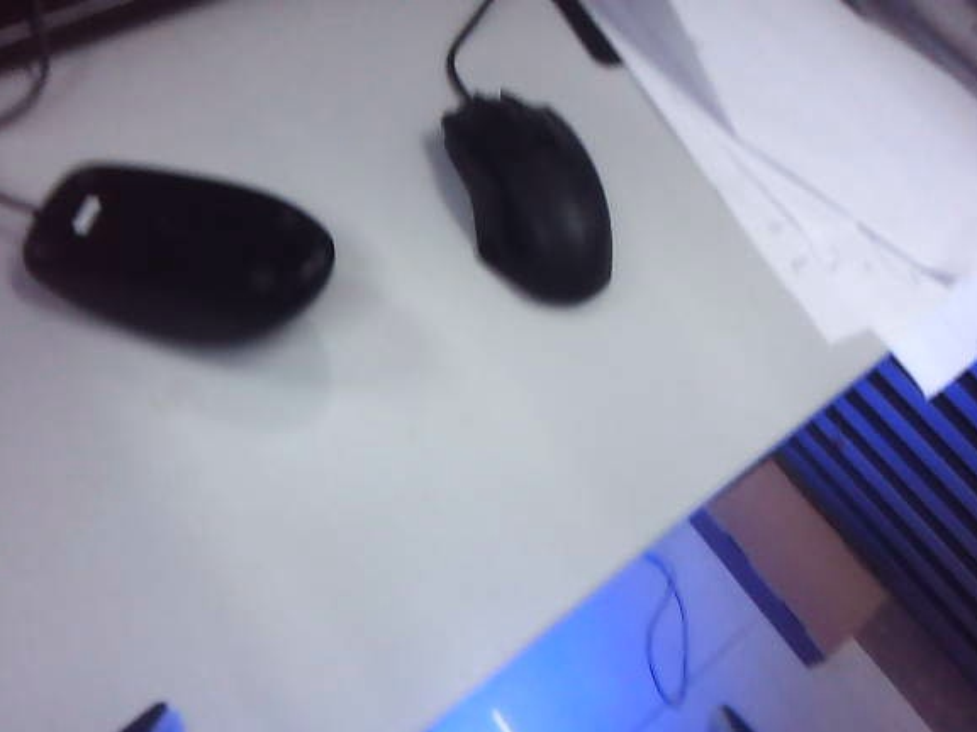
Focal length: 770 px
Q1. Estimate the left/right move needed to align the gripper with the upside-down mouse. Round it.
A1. Relative to the jaws, the side-to-side position of the upside-down mouse is 4 inches to the left.

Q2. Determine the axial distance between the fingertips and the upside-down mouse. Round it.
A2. In the pointing direction, the distance still to close between the jaws and the upside-down mouse is 8 inches.

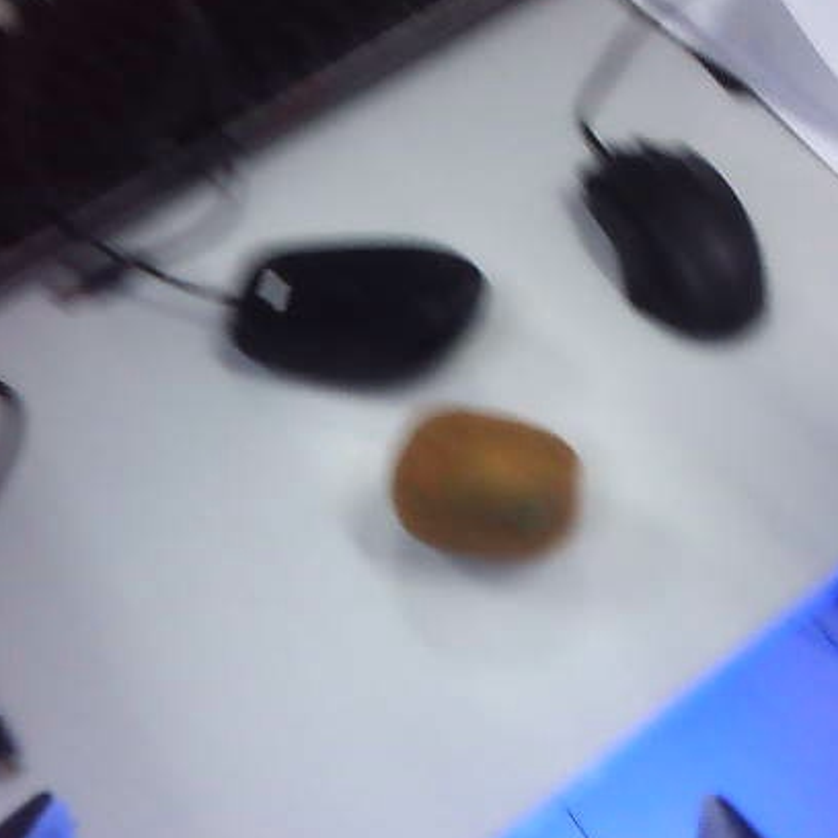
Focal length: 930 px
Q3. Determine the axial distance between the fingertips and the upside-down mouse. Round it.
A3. In the pointing direction, the distance still to close between the jaws and the upside-down mouse is 11 inches.

